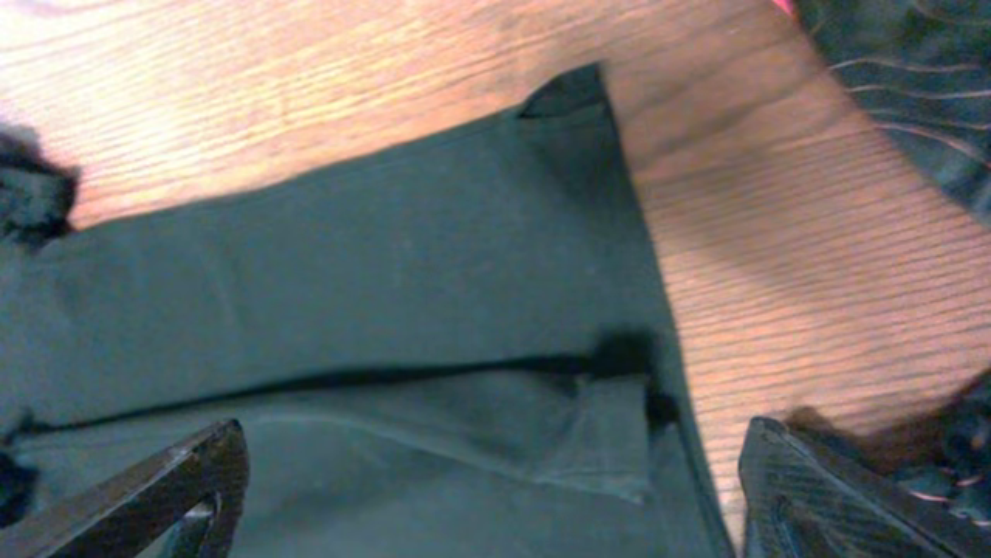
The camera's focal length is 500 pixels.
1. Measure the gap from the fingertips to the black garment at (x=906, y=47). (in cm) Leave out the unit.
23.5
